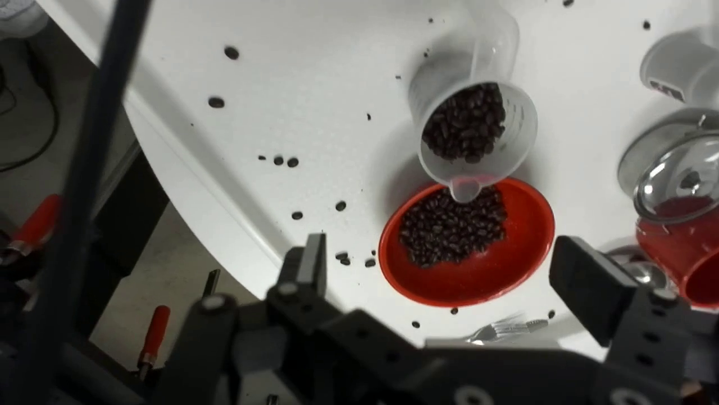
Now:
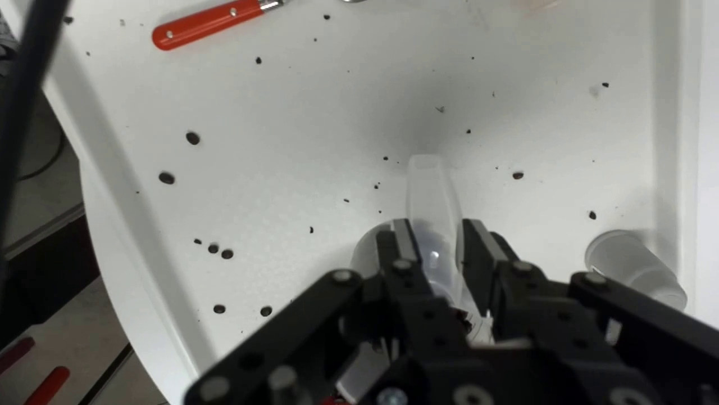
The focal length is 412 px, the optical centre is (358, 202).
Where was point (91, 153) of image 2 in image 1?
[137, 96]
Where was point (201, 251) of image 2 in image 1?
[268, 165]
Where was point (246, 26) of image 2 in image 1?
out of view
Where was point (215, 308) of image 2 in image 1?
[293, 215]
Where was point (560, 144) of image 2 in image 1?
out of view
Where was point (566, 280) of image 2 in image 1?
[623, 101]
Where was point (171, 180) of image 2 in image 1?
[220, 103]
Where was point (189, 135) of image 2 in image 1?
[227, 50]
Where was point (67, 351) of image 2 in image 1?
[137, 304]
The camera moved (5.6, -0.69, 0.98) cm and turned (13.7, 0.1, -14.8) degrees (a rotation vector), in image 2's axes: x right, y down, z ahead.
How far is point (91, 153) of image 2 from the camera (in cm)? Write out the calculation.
In image 1: (137, 96)
Lens distortion: small
Corrected for the turn = (137, 96) rotated by (-13.7, -0.1, 14.8) degrees = (167, 146)
Parallax in x = 167 − 91 = 76 px
Pixels from centre = 167 − 358 = -191 px
Depth = (focal length × move right − pixels from centre × move ahead) ÷ parallax = (412 × 5.6 − (-191) × 0.98) ÷ 76 = (2307.2 − (-187.18)) ÷ 76 = 2494.38 ÷ 76 = 32.8 cm
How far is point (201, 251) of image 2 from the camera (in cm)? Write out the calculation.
In image 1: (268, 165)
Lens distortion: small
Corrected for the turn = (268, 165) rotated by (-13.7, -0.1, 14.8) degrees = (267, 241)
Parallax in x = 267 − 201 = 66 px
Pixels from centre = 267 − 358 = -91 px
Depth = (focal length × move right − pixels from centre × move ahead) ÷ parallax = (412 × 5.6 − (-91) × 0.98) ÷ 66 = (2307.2 − (-89.18)) ÷ 66 = 2396.38 ÷ 66 = 36.3 cm
